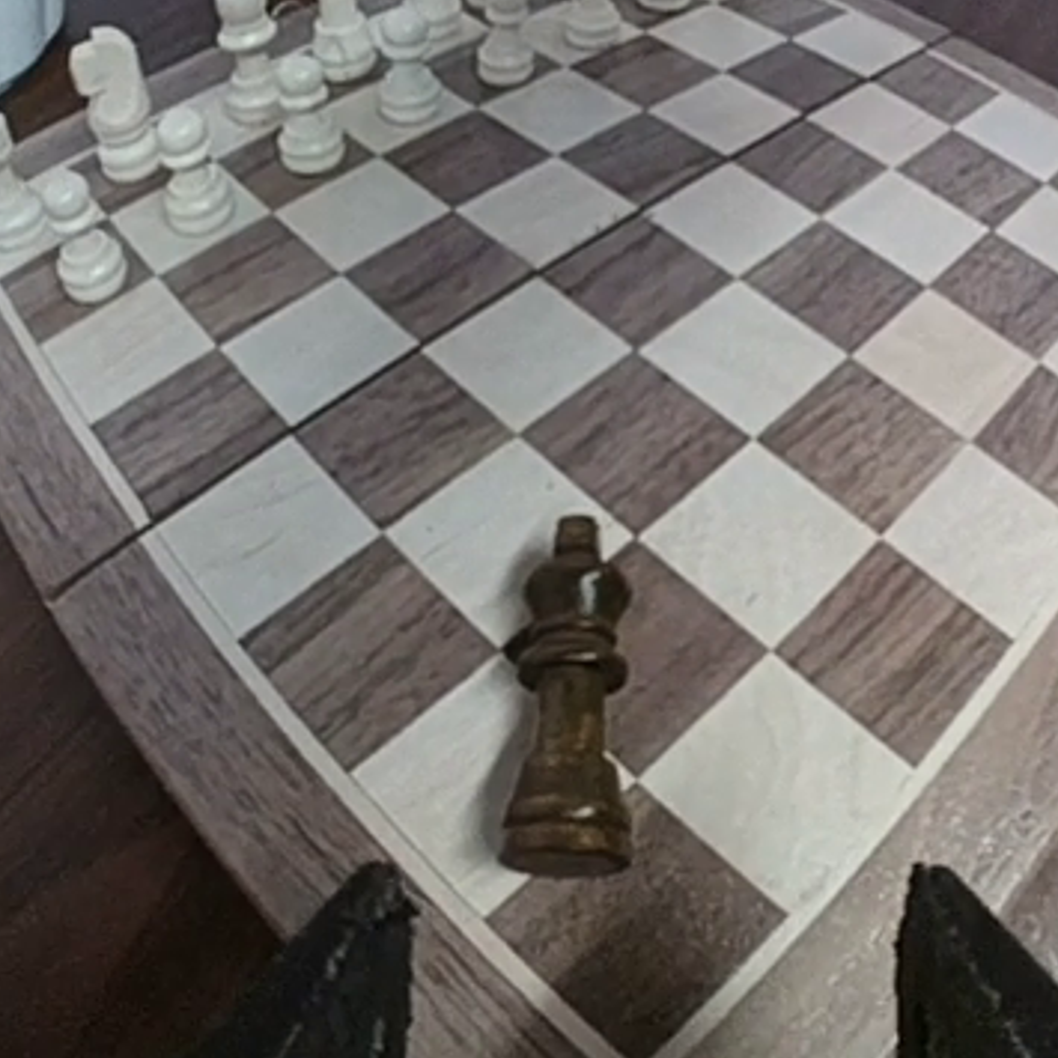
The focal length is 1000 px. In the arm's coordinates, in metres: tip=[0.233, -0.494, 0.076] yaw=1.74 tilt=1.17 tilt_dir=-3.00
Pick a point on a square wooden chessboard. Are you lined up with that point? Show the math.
Square wooden chessboard: at (913, 382)
Going straight down, the gripper lands at: (639, 979)
Gap right in the picture ≈ 0.053 m
Gap up in the picture ≈ 0.111 m
Picture right, in the arm's axes = (cos(yaw), sin(yaw)) = (cos(1.74), sin(1.74)) = (-0.168, 0.986)
Picture up, in the arm's axes = (-sin(yaw), cos(yaw)) = (-0.986, -0.168)
Move = gap right × picture right + gap up × picture up = 0.053 × (-0.168, 0.986) + 0.111 × (-0.986, -0.168) = (-0.118, 0.034) m
New position = tip + move = (0.233, -0.494) + (-0.118, 0.034) = (0.115, -0.460) m
Length of the move = √((-0.118)² + 0.034²) = 0.123 m
Lined up (within 0.02 m)? 0.123 ≥ 0.02, so no
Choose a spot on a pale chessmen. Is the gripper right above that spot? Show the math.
Pale chessmen: at (105, 70)
Going straight down, the gripper lands at: (639, 979)
Gap right in the picture ≈ -0.128 m
Gap up in the picture ≈ 0.166 m
Picture right, in the arm's axes = (cos(yaw), sin(yaw)) = (cos(1.74), sin(1.74)) = (-0.168, 0.986)
Picture up, in the arm's axes = (-sin(yaw), cos(yaw)) = (-0.986, -0.168)
Move = gap right × picture right + gap up × picture up = -0.128 × (-0.168, 0.986) + 0.166 × (-0.986, -0.168) = (-0.142, -0.154) m
New position = tip + move = (0.233, -0.494) + (-0.142, -0.154) = (0.091, -0.648) m
Length of the move = √((-0.142)² + (-0.154)²) = 0.209 m
Lined up (within 0.02 m)? 0.209 ≥ 0.02, so no
